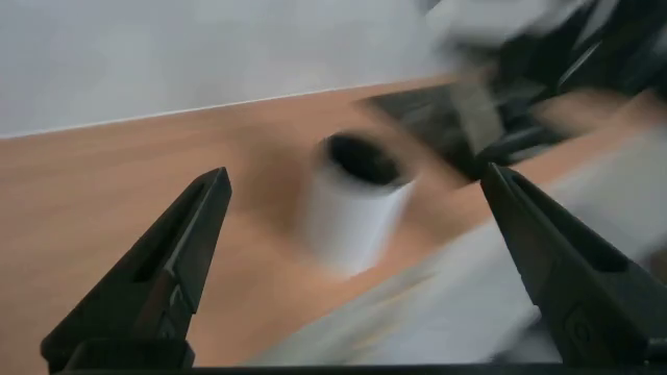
Which one is closer to the lens, pixel 418,36 or pixel 299,60, in this image?
pixel 299,60
Give the 3D distance separating pixel 40,125 and pixel 299,60. I need it in centimetres. Just the number.
61.8
What's the spatial distance between pixel 57,276 and pixel 141,155, in centimetres? Just the number.
27.8
how far is it pixel 161,199 to pixel 556,118
I need it in centimetres. Just the number.
143.5
depth of pixel 40,125
I need it in centimetres. Just the number.
67.4
